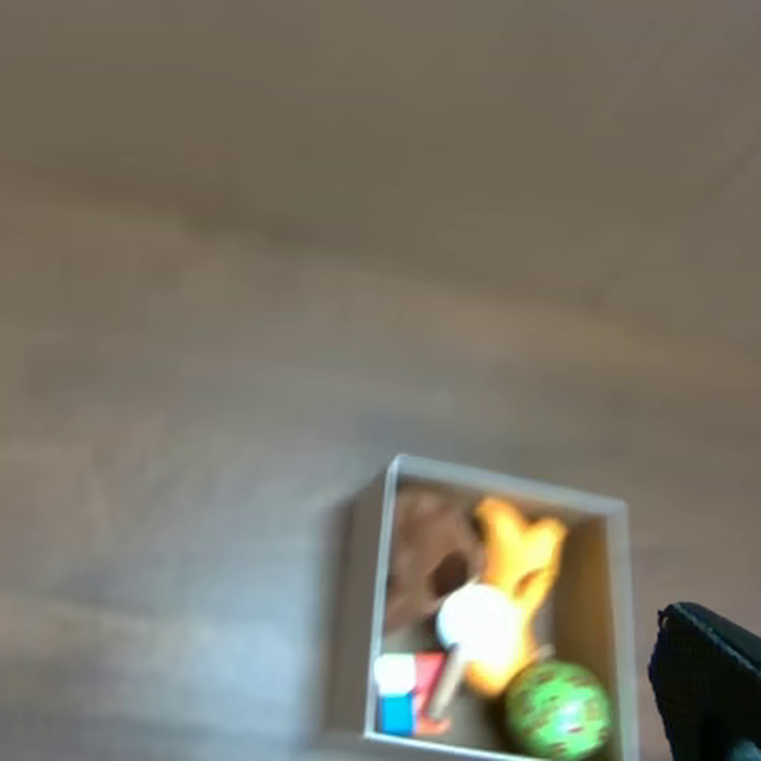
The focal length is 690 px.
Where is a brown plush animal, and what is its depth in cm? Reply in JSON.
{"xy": [434, 542], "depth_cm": 47.6}
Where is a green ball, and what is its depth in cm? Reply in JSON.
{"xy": [557, 696], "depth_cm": 46.6}
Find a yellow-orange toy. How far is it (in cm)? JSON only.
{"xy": [523, 546], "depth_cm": 53.8}
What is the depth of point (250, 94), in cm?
52.1
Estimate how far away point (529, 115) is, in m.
0.52
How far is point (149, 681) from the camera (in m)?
0.50
